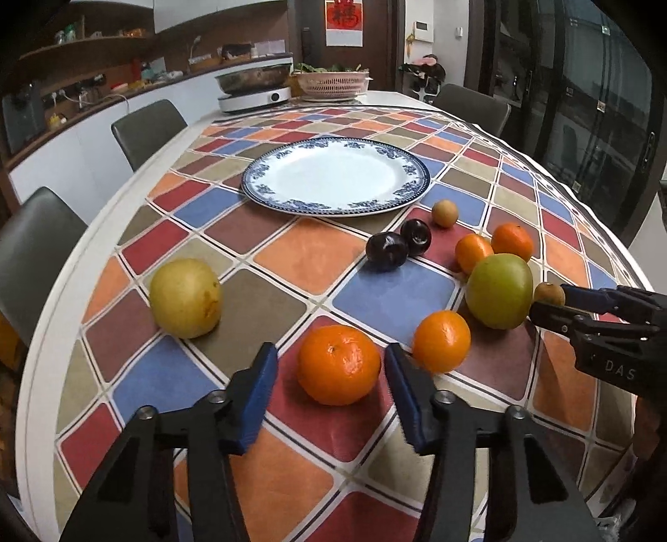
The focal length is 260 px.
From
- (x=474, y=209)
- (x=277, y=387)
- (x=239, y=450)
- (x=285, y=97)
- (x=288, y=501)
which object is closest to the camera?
(x=239, y=450)

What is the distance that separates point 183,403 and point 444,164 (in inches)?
15.95

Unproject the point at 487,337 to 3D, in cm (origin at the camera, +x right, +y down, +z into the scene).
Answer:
(10.3, 3.5, 14.3)

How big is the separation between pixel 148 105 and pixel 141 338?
0.96 m

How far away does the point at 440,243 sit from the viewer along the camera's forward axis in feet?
0.66

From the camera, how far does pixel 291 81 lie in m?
0.66

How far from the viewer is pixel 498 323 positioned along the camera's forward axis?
5.01 inches

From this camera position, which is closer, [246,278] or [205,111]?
[246,278]

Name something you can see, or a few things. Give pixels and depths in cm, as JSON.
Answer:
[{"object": "empty blue-rimmed white plate", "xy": [334, 175], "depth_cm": 27.9}, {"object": "yellow pear", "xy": [186, 297], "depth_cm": 12.3}, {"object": "pan", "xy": [256, 79], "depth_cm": 56.3}, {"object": "pink basket", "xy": [334, 84], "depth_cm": 59.6}]

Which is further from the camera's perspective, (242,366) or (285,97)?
(285,97)

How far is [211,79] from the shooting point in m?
1.26

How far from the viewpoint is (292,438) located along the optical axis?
111 mm

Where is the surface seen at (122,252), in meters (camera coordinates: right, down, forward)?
(-0.228, -0.035, 0.212)

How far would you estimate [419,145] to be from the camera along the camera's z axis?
0.37m

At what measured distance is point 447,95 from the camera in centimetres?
69.6

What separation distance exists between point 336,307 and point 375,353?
53mm

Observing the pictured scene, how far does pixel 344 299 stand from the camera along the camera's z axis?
167 millimetres
